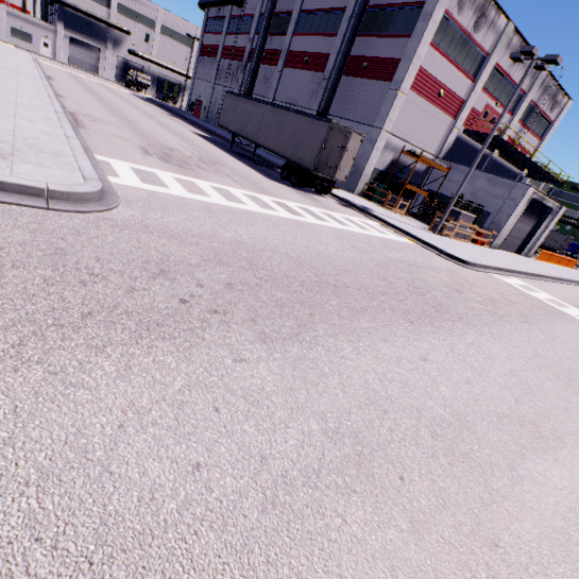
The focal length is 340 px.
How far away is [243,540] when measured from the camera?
2335 millimetres

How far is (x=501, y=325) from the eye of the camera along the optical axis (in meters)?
9.90

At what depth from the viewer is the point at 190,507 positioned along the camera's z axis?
2395 millimetres

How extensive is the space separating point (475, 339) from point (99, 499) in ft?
26.4

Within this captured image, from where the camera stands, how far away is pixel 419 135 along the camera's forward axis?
2865 centimetres

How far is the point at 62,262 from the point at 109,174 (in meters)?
5.77

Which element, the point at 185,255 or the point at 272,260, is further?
the point at 272,260

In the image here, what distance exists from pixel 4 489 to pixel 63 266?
3.24 metres

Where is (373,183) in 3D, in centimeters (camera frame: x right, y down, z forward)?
(653, -829, 2767)

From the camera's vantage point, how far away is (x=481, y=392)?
5756 millimetres

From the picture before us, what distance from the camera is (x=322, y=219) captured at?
14762 millimetres

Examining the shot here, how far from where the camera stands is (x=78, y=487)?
223cm

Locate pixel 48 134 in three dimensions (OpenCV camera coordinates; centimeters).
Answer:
(-706, -450, 978)

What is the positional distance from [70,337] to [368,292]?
638 centimetres

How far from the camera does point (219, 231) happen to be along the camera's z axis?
27.5 ft

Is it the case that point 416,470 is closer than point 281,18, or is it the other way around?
point 416,470

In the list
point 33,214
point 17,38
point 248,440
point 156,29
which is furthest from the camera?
point 156,29

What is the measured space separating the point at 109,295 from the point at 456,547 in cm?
460

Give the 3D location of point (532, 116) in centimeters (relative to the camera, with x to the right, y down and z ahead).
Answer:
(2411, -1712, 3613)

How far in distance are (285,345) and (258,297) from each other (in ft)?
4.35

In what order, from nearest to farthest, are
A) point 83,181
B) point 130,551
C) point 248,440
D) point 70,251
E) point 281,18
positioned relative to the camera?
point 130,551 < point 248,440 < point 70,251 < point 83,181 < point 281,18

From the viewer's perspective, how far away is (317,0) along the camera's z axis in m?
32.2
